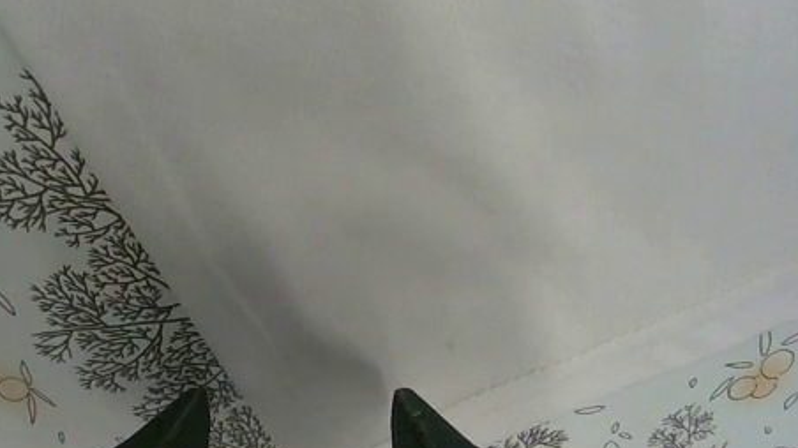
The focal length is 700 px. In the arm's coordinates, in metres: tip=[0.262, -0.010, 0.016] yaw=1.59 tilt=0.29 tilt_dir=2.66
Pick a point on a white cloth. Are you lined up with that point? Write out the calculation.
White cloth: at (442, 134)
Where the gripper would land: (293, 378)
Gap right in the image ~ 0.027 m
Gap up in the image ~ 0.055 m
Image right, in the arm's axes = (cos(yaw), sin(yaw)) = (cos(1.59), sin(1.59)) = (-0.019, 1.000)
Image up, in the arm's axes = (-sin(yaw), cos(yaw)) = (-1.000, -0.019)
Move = gap right * image right + gap up * image up = 0.027 * (-0.019, 1.000) + 0.055 * (-1.000, -0.019) = (-0.056, 0.026) m
New position = tip + move = (0.262, -0.010) + (-0.056, 0.026) = (0.206, 0.016) m
Distance to move = sqrt((-0.056)**2 + 0.026**2) = 0.062 m
Lined up (within 0.02 m)? 0.062 >= 0.02, so no
